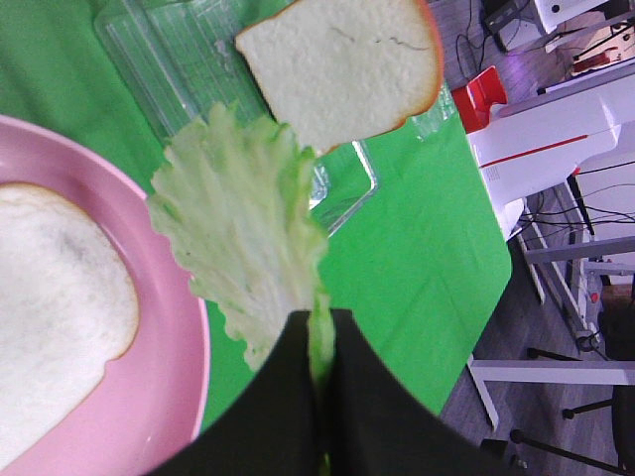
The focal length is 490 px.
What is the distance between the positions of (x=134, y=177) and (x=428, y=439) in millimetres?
249

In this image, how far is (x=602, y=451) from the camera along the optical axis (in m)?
2.945

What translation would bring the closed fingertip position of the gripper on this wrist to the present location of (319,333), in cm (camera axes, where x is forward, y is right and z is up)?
(-1.8, 0.1, 0.7)

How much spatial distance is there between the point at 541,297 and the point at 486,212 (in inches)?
93.55

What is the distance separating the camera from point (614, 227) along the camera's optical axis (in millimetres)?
3413

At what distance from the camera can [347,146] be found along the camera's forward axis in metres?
0.380

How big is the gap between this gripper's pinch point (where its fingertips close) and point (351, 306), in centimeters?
28.4

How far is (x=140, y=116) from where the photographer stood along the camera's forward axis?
0.292 meters

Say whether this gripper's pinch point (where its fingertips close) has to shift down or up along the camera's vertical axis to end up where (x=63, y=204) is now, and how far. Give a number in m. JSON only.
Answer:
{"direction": "up", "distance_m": 0.037}

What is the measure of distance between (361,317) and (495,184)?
4.968 feet

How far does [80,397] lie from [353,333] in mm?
164

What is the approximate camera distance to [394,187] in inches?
19.12

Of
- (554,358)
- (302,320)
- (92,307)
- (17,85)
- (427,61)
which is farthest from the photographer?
(554,358)

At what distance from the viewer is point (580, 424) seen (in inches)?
108.75

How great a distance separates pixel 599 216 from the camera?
135.33 inches

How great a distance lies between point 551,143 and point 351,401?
173.1cm

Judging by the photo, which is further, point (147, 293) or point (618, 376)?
point (618, 376)

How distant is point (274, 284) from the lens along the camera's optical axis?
132 mm

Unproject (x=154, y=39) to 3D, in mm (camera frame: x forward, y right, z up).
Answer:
(257, -84, 92)

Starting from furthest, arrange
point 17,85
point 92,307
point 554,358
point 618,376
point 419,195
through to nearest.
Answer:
point 554,358, point 618,376, point 419,195, point 17,85, point 92,307

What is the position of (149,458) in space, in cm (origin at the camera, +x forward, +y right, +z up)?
(23.5, -7.9, -11.5)

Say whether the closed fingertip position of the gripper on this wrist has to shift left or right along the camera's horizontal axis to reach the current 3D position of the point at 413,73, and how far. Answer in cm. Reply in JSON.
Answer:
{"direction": "right", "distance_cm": 6.2}

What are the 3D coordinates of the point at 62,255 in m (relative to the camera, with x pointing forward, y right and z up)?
(0.217, -0.111, -0.017)

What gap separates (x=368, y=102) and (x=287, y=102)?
0.064m

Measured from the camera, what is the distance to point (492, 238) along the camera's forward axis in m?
0.640

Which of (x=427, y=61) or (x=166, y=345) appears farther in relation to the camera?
(x=427, y=61)
